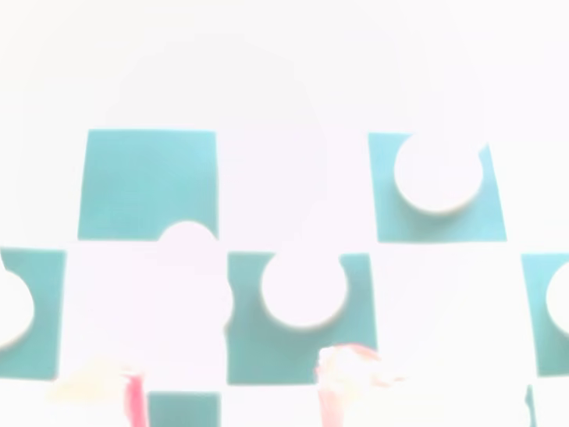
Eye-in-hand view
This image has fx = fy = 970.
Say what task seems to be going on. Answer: The gripper seems to be moving or placing game pieces on a board.
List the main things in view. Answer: Checkered board, round white pieces, gripper tips
depth of the spot at pixel x=19, y=75
Use centimetres. Roughly is fine. Just the number. Answer: 26
What is the distance between the spot at pixel x=294, y=291 and the point at x=151, y=179, measured point to point (centimetres)? Roughly is fine. Just the number. Answer: 5
Are the camera and the spot at pixel x=270, y=13 less than 20cm apart? Yes or no? Answer: No
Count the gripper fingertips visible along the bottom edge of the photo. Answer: There are two gripper fingertips visible.
the depth at the point at x=151, y=179 (centimetres)? Roughly is fine. Just the number. Answer: 25
